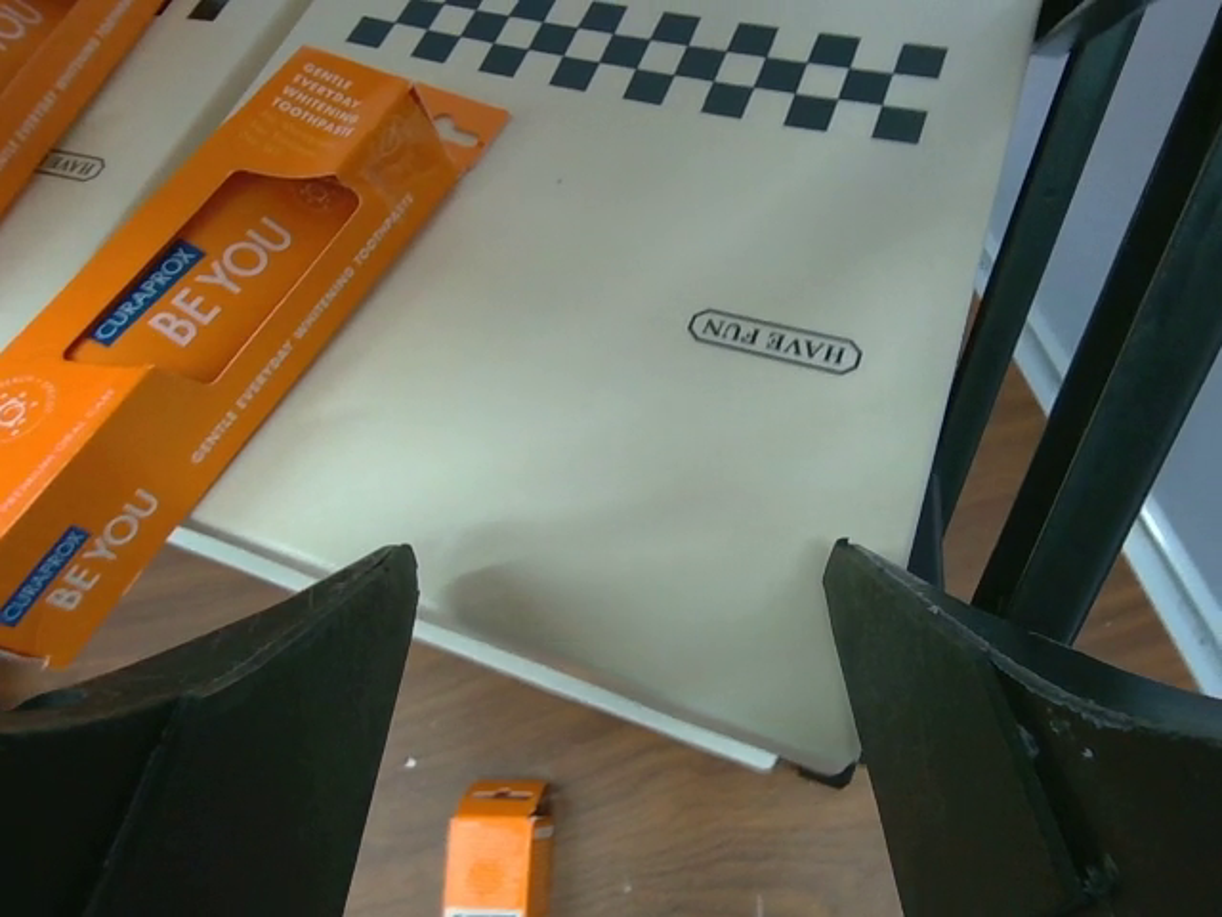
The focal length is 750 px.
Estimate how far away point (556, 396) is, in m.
0.17
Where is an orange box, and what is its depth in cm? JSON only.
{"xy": [138, 383], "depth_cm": 14.7}
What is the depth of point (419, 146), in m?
0.19
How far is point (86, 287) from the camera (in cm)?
16.1
